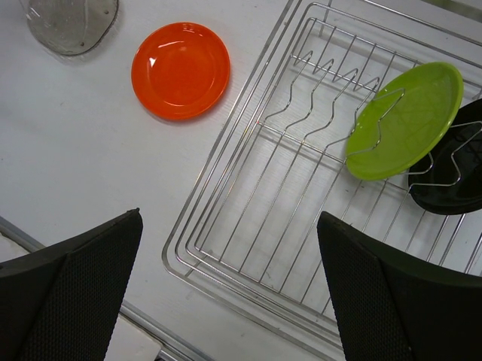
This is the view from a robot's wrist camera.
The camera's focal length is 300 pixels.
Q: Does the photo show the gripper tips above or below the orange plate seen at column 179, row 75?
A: below
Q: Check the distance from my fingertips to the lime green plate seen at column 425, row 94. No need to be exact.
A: 29cm
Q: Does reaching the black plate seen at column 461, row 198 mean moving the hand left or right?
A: right
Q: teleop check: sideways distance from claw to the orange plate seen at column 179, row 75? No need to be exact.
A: left by 9cm
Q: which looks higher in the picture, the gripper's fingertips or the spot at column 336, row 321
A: the gripper's fingertips
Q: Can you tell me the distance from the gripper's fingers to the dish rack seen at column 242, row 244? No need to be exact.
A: 28cm
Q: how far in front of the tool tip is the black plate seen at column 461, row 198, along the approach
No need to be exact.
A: 10cm
